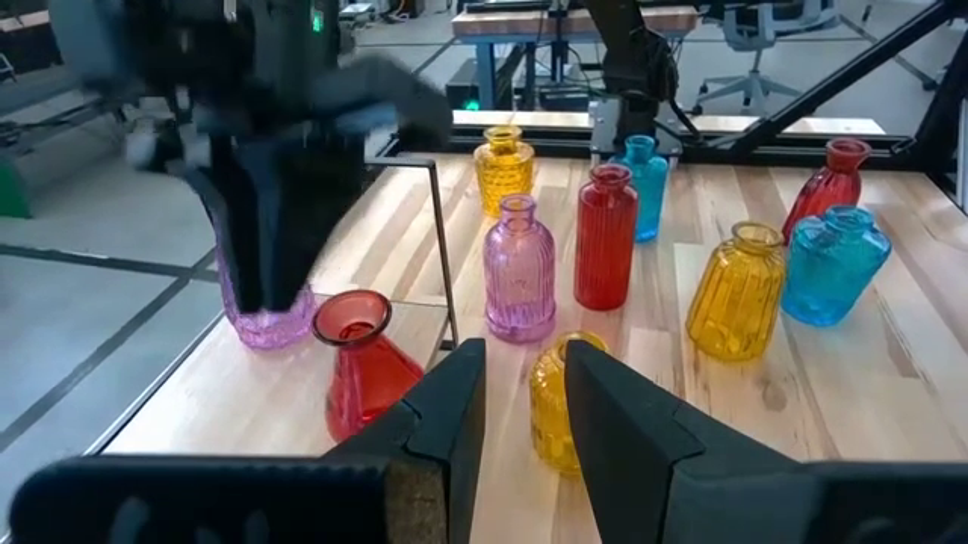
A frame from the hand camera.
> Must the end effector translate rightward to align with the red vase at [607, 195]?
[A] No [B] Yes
B
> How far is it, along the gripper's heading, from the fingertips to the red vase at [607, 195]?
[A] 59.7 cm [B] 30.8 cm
B
